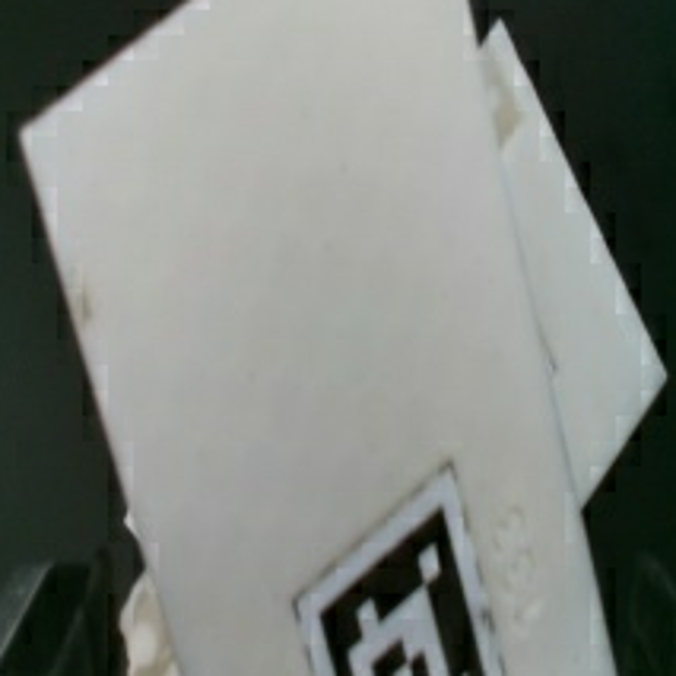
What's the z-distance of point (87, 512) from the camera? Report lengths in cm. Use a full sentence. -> Point (87, 512) appears at a camera distance of 25.0 centimeters.
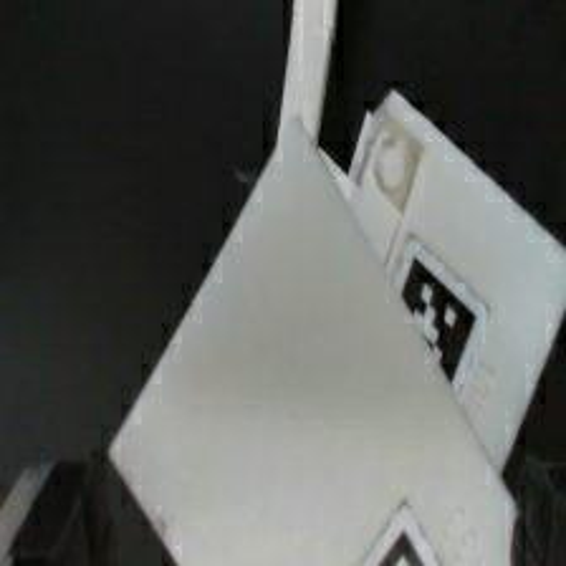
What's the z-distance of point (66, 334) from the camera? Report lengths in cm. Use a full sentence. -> Point (66, 334) appears at a camera distance of 28.5 centimeters.
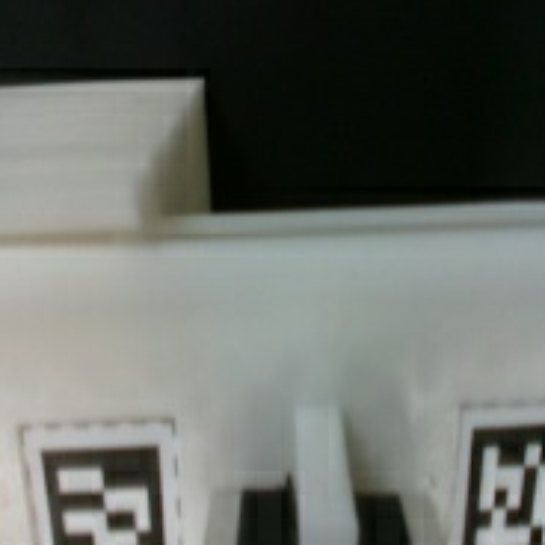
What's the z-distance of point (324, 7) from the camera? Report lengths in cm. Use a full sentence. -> Point (324, 7) appears at a camera distance of 12.0 centimeters.
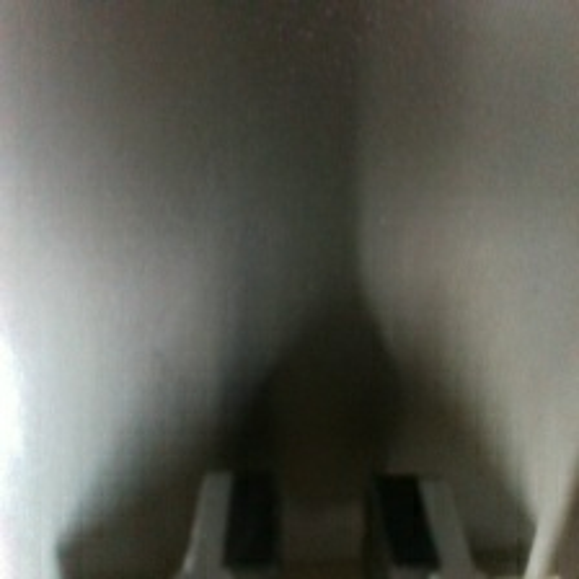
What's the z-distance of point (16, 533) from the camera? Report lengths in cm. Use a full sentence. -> Point (16, 533) appears at a camera distance of 8.8 centimeters.
